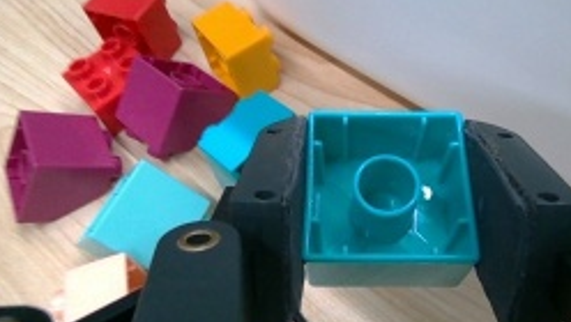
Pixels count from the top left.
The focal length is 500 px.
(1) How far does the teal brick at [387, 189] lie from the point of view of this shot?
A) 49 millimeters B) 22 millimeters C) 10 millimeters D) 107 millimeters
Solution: D) 107 millimeters
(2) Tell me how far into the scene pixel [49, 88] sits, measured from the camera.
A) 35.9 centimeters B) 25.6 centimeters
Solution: B) 25.6 centimeters
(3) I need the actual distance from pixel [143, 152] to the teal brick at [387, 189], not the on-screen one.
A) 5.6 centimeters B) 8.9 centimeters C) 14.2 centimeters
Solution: C) 14.2 centimeters
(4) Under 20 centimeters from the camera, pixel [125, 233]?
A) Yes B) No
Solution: A) Yes
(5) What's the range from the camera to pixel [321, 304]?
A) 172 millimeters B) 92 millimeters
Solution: A) 172 millimeters
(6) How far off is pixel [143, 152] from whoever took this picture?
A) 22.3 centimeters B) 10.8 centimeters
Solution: A) 22.3 centimeters
